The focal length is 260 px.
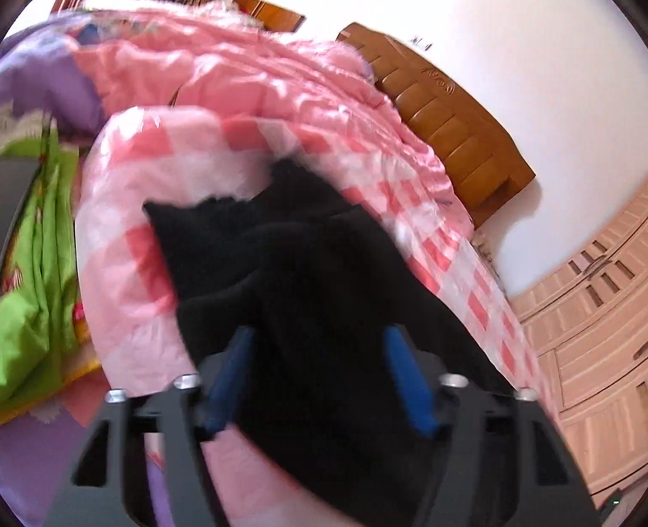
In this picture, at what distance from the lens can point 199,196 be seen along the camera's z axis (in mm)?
175

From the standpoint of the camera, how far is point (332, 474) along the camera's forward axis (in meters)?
0.115

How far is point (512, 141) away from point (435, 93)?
59.3cm

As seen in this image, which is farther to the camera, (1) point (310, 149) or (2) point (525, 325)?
(2) point (525, 325)

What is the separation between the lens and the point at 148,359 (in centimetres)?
10.3

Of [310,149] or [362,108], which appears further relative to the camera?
[362,108]

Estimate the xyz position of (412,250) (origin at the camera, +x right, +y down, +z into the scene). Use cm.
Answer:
(12.2, -1.8, 34.4)

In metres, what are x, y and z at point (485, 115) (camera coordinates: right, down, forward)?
(1.038, -0.951, 1.232)

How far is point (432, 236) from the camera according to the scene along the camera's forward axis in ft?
1.421

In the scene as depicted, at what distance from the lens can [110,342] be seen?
3.73 inches

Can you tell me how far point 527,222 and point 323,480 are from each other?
1.907 m

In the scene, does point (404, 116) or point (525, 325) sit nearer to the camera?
point (525, 325)

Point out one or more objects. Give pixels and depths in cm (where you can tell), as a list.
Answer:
- pink-and-white checked sheet [123,291]: 11.1 cm
- black pants [289,258]
- rumpled pink quilt [255,79]: 39.1 cm
- brown padded headboard [450,125]: 134.2 cm

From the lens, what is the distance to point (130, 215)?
0.132 meters

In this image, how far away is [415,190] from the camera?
1.673 feet

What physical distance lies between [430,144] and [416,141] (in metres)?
0.272

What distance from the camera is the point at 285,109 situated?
0.403 metres

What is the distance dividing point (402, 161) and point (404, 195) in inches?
5.04
